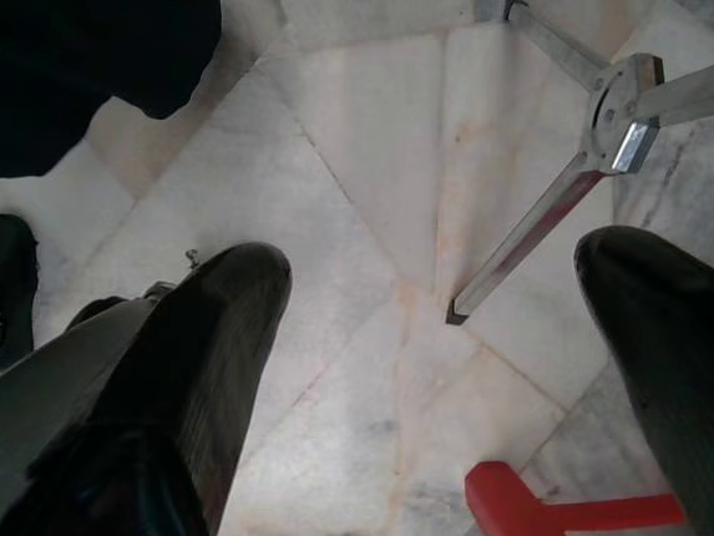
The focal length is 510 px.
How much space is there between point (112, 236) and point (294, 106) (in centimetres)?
27.8

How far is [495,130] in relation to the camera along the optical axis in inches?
25.55

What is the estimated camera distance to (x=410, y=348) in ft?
2.243

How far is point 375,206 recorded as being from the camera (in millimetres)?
653

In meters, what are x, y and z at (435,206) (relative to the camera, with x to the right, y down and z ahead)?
(0.103, -0.081, 0.658)

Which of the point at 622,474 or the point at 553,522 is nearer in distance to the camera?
the point at 553,522

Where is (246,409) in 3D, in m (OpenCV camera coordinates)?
(-0.018, 0.022, 0.082)

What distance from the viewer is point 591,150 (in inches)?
14.72

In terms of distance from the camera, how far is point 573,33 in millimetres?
637

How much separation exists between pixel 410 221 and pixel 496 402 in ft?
0.923

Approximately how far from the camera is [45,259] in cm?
63.2

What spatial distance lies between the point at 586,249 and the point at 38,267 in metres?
0.692

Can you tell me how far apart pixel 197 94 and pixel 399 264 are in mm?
330

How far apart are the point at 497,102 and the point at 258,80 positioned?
0.306m

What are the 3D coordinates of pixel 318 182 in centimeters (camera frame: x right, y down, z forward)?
(-4.9, -10.9, 64.3)

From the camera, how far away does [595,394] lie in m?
0.714

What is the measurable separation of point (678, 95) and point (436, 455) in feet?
1.819

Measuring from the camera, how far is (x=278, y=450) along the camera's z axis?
0.691 m

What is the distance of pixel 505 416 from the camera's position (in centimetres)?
70.9
